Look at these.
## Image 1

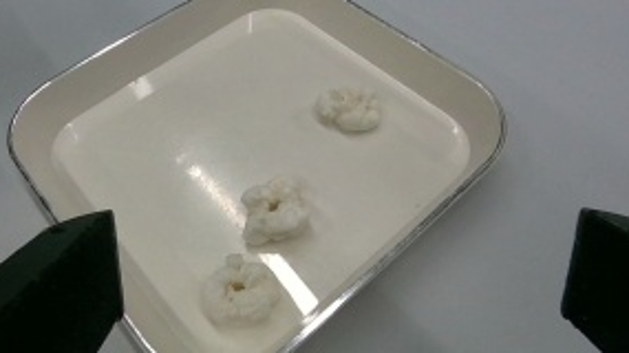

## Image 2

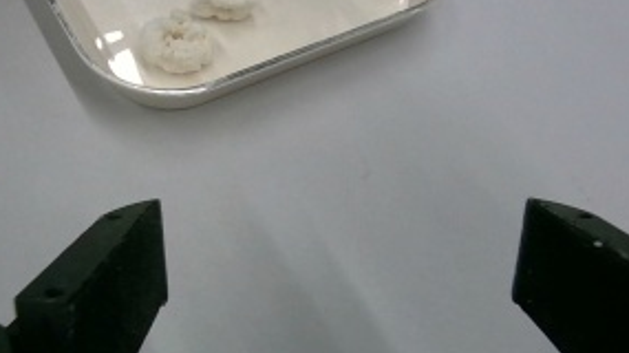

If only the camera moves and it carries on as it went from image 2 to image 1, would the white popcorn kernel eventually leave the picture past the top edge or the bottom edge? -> The bottom edge.
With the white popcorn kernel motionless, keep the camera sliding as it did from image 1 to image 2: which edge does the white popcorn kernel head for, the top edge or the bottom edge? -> The top edge.
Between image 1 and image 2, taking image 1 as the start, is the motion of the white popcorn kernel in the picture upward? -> Yes.
